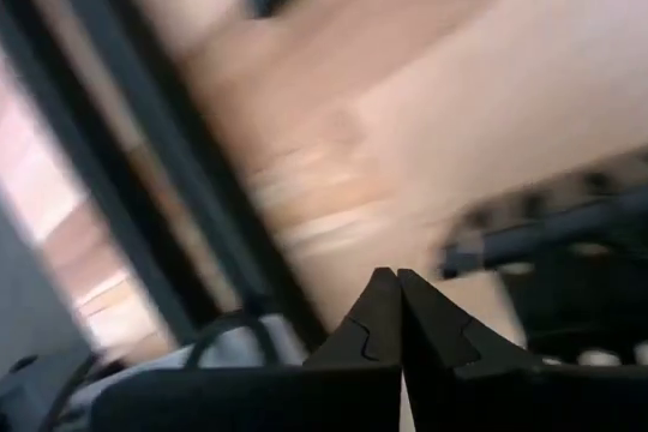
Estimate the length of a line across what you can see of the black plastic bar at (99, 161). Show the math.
Real size: about 2.1 cm
Opposite edges: (79, 174), (119, 150)
Apparent size = sqrt((119 - 79)^2 + (174 - 150)^2) = 47 px
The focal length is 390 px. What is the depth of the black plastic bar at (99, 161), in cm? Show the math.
Depth = focal length * real size / apparent size = 390 * 2.1 / 47 = 17.4 cm
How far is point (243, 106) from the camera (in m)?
0.147
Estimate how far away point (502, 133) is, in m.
0.115
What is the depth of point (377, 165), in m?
0.133
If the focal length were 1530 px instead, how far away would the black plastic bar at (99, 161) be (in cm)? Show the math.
Depth = focal length * real size / apparent size = 1530 * 2.1 / 47 = 68.4 cm
